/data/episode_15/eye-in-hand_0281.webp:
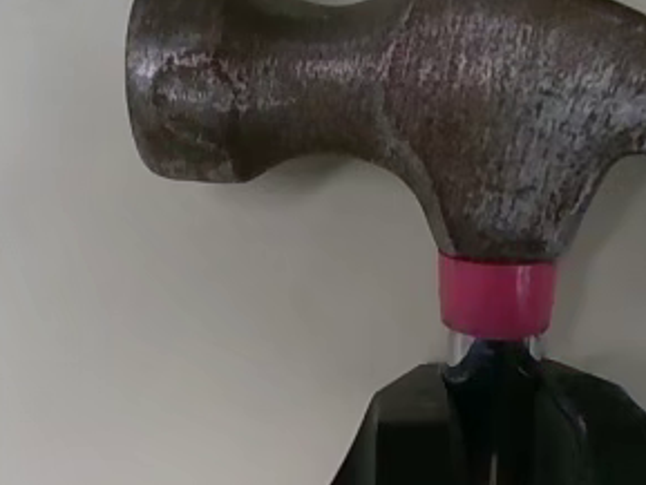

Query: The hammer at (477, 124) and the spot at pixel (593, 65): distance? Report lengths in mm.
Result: 12 mm
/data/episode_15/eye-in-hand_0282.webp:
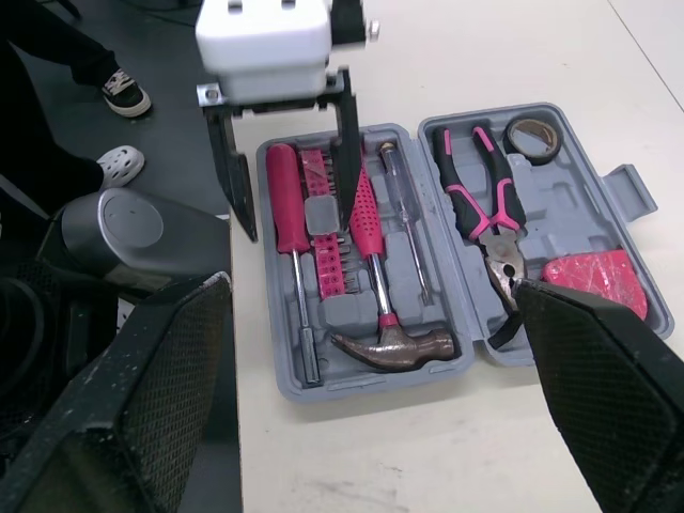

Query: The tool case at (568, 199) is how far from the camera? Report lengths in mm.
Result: 311 mm
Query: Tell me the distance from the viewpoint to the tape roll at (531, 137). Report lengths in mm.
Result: 337 mm
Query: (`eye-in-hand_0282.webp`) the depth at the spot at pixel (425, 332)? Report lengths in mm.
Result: 273 mm
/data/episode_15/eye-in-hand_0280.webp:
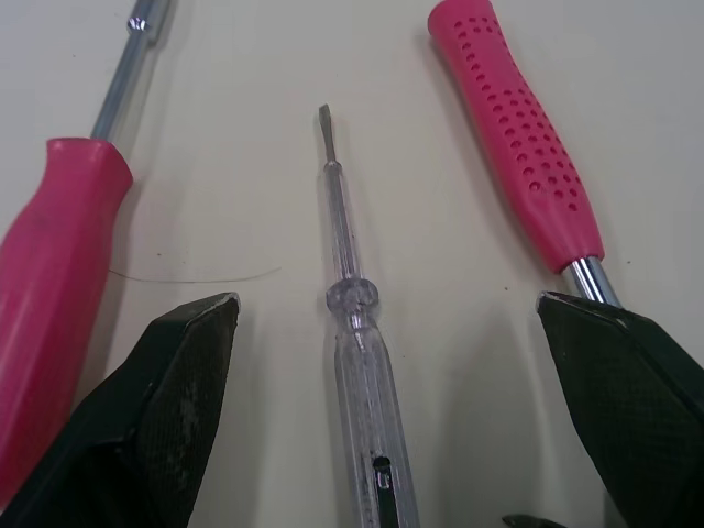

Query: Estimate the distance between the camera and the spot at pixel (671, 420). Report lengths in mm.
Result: 61 mm
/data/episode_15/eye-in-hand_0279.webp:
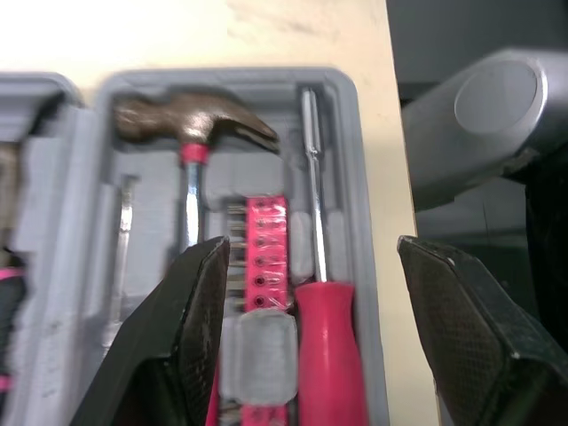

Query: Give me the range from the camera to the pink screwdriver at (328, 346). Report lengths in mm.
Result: 131 mm
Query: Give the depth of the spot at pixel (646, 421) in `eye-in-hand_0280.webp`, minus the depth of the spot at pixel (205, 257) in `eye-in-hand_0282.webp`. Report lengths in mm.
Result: -390 mm
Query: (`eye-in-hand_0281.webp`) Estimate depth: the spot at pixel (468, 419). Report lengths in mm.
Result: 90 mm
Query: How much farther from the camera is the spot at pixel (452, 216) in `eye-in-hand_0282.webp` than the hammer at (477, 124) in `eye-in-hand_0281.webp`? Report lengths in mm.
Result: 219 mm
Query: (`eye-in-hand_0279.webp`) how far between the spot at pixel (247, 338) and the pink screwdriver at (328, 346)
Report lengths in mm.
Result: 32 mm
